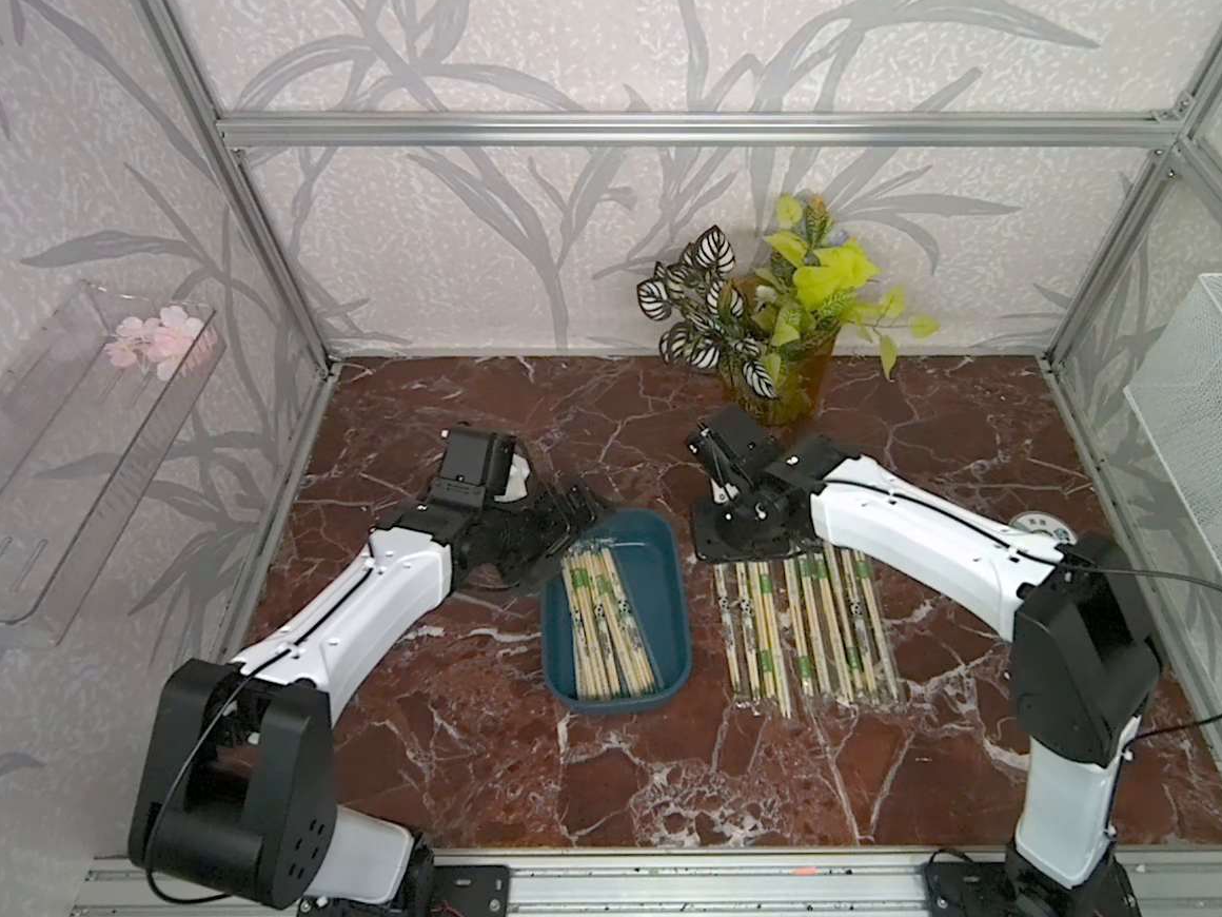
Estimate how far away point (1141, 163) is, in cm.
101.7
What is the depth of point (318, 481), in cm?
108.5
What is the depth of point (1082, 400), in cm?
122.8
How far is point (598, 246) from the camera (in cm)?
112.3
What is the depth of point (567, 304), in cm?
120.5
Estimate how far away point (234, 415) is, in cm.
104.0
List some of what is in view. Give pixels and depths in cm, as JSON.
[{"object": "green artificial plant", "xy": [806, 285], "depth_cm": 97.9}, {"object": "pink artificial flower", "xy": [159, 345], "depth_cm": 77.7}]
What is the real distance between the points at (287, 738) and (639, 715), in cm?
51.1
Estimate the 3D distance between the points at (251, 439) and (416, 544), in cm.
63.5
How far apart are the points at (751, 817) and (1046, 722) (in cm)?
39.7
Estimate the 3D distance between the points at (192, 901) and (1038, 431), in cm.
111.2
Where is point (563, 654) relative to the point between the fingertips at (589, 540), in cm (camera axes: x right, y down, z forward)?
-3.4, 14.0, 3.9
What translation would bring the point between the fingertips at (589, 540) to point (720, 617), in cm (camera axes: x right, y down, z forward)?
15.3, 10.4, 7.0
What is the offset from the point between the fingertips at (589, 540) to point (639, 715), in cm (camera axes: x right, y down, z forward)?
5.7, 19.8, 0.2
